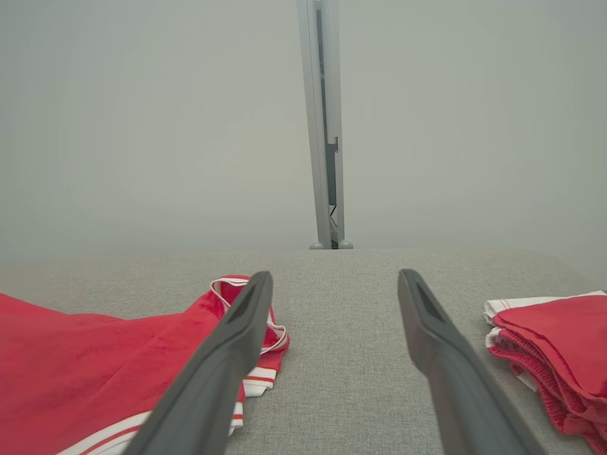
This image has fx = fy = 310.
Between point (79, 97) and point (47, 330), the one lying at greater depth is point (79, 97).
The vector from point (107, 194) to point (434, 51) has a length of 81.9 centimeters.
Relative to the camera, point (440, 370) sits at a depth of 6.7 centimeters.
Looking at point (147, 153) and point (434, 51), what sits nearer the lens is point (434, 51).
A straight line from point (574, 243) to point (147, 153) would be 107.4 centimeters long.
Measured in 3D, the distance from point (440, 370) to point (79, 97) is 90.5 centimeters.
